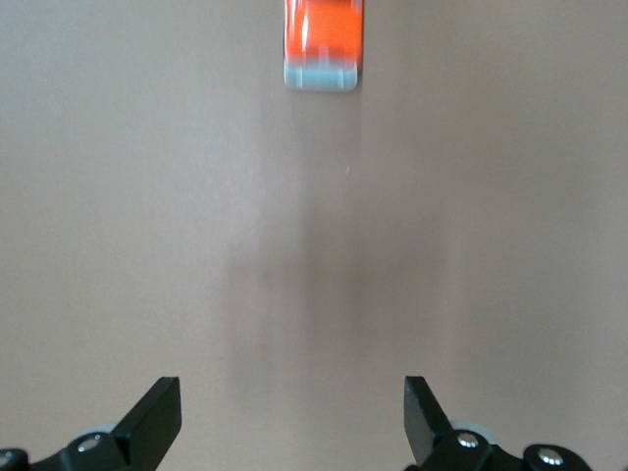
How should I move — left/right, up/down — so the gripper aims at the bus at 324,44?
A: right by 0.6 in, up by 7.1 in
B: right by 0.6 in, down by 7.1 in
A
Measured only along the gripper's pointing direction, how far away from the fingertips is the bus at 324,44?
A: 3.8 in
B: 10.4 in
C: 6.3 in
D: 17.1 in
A
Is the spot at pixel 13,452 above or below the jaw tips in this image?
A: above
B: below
B
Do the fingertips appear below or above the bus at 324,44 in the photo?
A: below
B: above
A
